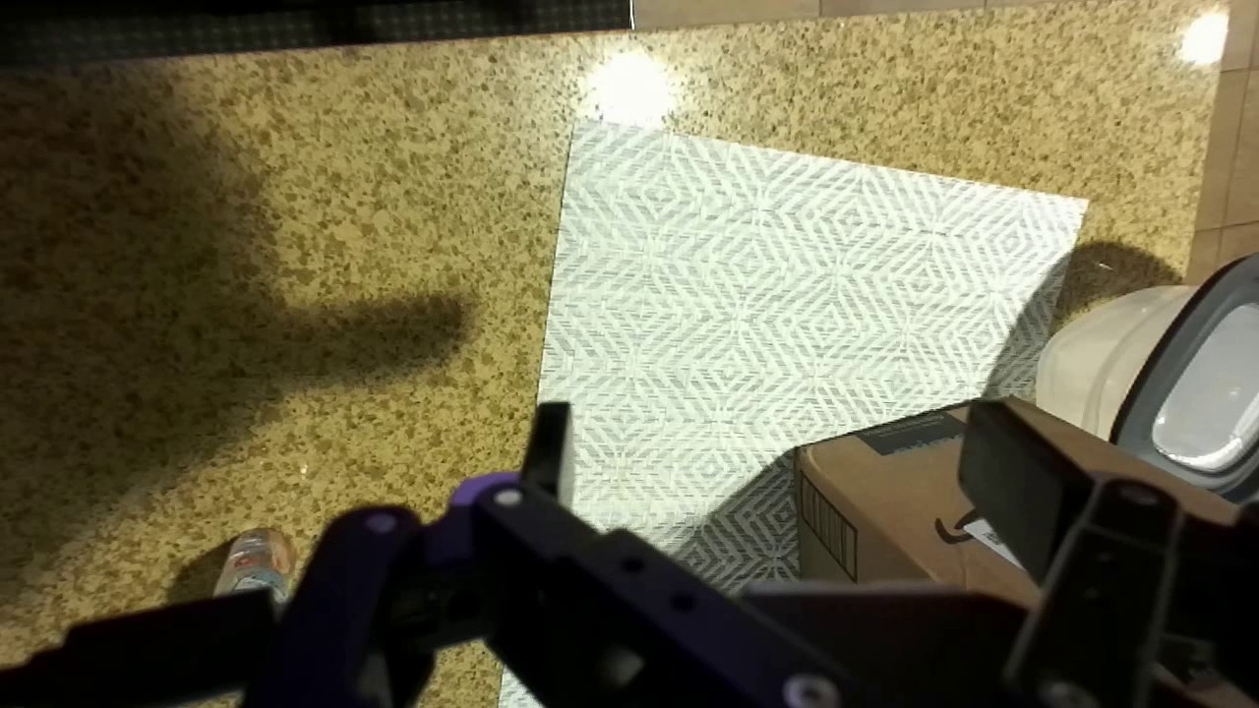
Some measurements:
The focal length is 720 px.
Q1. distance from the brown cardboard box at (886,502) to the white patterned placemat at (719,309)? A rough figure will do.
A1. about 0.15m

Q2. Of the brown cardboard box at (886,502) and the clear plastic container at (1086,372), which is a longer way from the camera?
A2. the clear plastic container

